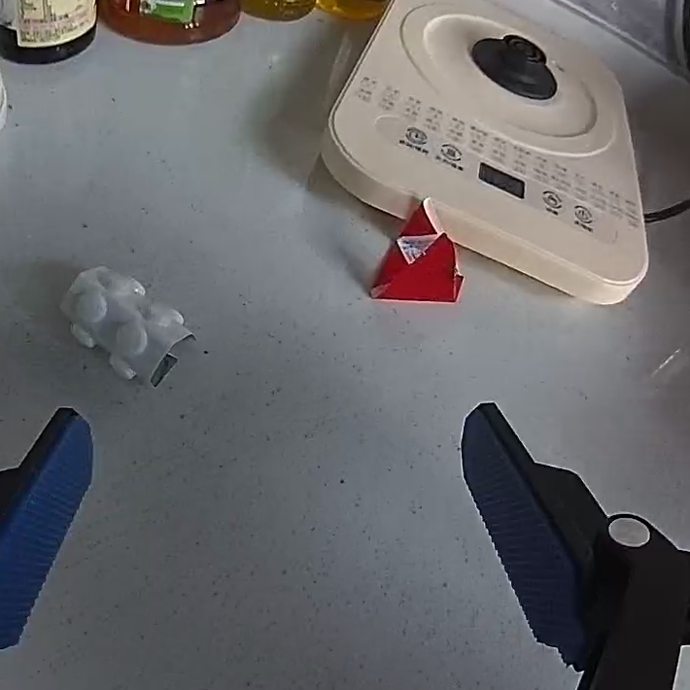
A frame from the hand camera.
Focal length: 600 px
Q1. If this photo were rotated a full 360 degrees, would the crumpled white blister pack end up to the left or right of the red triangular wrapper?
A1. Left

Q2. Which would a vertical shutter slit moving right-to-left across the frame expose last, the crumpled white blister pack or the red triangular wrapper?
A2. The crumpled white blister pack

